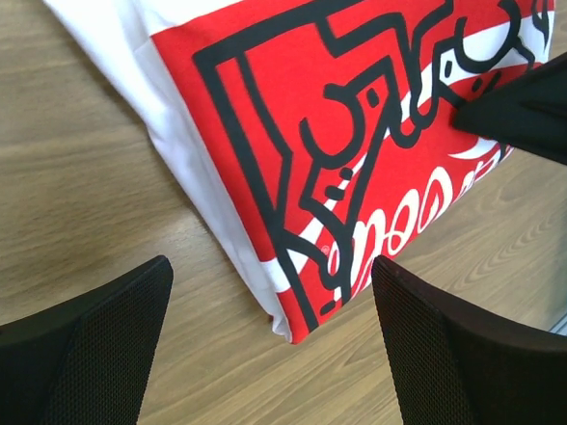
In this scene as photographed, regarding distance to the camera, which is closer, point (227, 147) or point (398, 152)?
point (227, 147)

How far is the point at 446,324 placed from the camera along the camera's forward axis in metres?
0.081

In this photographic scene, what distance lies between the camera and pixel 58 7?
0.127 metres

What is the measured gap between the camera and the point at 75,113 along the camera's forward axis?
145 millimetres

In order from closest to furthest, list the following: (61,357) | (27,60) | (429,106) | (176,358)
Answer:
(61,357) < (27,60) < (176,358) < (429,106)

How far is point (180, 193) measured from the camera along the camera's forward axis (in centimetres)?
17.7

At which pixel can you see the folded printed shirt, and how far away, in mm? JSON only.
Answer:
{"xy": [360, 125], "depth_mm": 193}

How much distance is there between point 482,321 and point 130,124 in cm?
14.5

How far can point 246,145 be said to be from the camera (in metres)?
0.158

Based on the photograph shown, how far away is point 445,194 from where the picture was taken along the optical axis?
9.62 inches

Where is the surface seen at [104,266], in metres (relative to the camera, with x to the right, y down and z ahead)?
(-0.078, 0.024, 0.164)

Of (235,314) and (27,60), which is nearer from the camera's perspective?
(27,60)

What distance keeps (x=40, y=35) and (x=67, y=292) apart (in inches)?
3.94

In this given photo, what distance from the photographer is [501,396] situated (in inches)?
2.37

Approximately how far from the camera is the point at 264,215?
0.169 m

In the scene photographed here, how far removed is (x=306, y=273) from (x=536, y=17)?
0.728 ft

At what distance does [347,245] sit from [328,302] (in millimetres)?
33

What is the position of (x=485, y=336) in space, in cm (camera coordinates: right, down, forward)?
(3.8, 2.3, 7.0)
